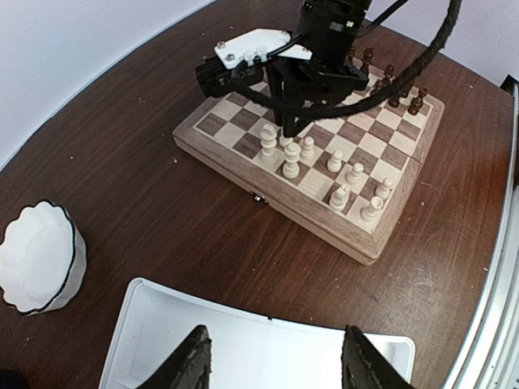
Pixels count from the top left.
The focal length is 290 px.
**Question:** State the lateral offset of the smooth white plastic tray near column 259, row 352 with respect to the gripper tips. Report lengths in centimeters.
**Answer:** 1.6 left

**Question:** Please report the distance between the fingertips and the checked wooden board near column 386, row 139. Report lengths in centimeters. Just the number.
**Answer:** 31.4

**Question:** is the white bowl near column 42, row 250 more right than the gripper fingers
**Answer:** no

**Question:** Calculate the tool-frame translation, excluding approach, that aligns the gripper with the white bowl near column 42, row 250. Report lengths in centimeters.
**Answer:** 30.1 left / 10.4 down

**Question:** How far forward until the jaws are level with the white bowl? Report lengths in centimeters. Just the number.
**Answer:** 16.5

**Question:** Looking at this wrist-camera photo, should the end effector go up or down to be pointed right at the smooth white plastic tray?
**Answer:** down

